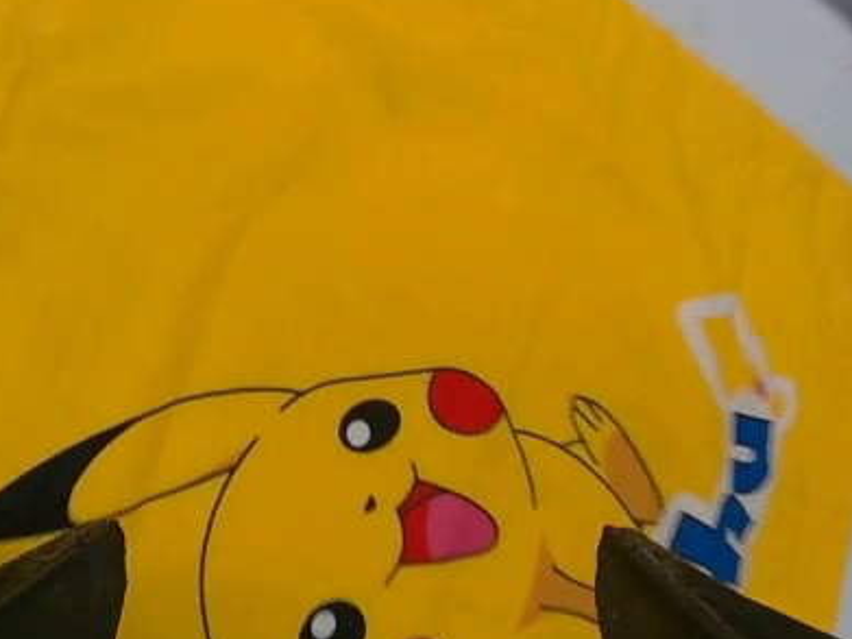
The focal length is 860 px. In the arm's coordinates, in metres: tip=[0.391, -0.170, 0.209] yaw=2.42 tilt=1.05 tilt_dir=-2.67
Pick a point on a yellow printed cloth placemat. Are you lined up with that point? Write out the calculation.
Yellow printed cloth placemat: pixel (338, 254)
Where the gripper would land, going straight down: (94, 516)
Gap right in the picture ≈ 0.092 m
Gap up in the picture ≈ 0.106 m
Picture right, in the arm's axes = (cos(yaw), sin(yaw)) = (cos(2.42), sin(2.42)) = (-0.751, 0.661)
Picture up, in the arm's axes = (-sin(yaw), cos(yaw)) = (-0.661, -0.751)
Move = gap right × picture right + gap up × picture up = 0.092 × (-0.751, 0.661) + 0.106 × (-0.661, -0.751) = (-0.139, -0.019) m
Goal = tip + move = (0.391, -0.170) + (-0.139, -0.019) = (0.252, -0.189) m
Length of the move = √((-0.139)² + (-0.019)²) = 0.140 m
Lined up (within 0.02 m)? 0.140 ≥ 0.02, so no
